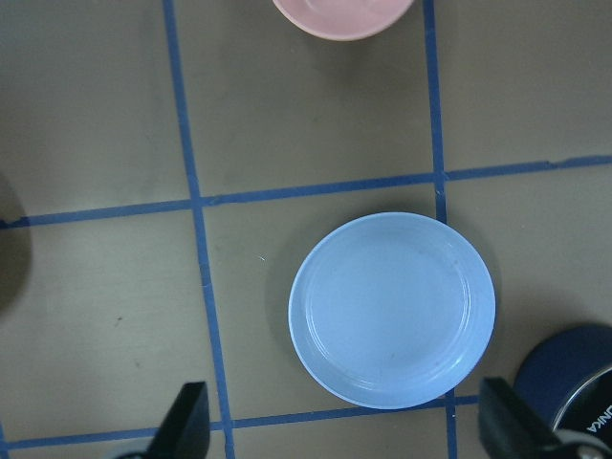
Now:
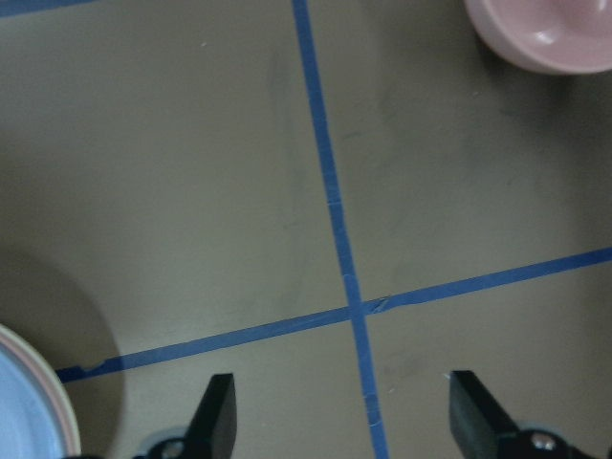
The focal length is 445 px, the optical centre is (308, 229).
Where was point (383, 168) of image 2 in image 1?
[220, 101]
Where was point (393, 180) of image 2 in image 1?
[227, 110]
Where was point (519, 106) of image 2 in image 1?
[326, 63]
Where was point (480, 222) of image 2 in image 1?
[291, 147]
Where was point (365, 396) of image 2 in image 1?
[200, 265]
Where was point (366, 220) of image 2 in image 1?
[206, 137]
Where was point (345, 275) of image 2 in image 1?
[189, 176]
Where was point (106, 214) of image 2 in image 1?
[24, 116]
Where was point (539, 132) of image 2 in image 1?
[340, 84]
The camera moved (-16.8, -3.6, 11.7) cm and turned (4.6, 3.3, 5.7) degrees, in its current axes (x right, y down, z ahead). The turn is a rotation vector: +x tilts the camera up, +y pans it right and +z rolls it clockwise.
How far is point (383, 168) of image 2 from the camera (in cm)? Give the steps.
In image 1: (220, 101)
Lens distortion: small
With the camera's turn undone = (220, 101) rotated by (-4.6, -3.3, -5.7) degrees = (184, 148)
Disparity in x = 184 - 383 = -199 px
Pixels from centre = 184 - 308 = -124 px
Depth = (focal length * move right - pixels from centre * move ahead) / disparity = (445 * (-16.8) - (-124) * 11.7) / (-199) = (-7476 - (-1450.8)) / (-199) = -6025.2 / (-199) = 30.3 cm
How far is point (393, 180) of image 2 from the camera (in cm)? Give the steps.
In image 1: (227, 110)
Lens distortion: small
With the camera's turn undone = (227, 110) rotated by (-4.6, -3.3, -5.7) degrees = (192, 156)
Disparity in x = 192 - 393 = -201 px
Pixels from centre = 192 - 308 = -116 px
Depth = (focal length * move right - pixels from centre * move ahead) / disparity = (445 * (-16.8) - (-116) * 11.7) / (-201) = (-7476 - (-1357.2)) / (-201) = -6118.8 / (-201) = 30.4 cm
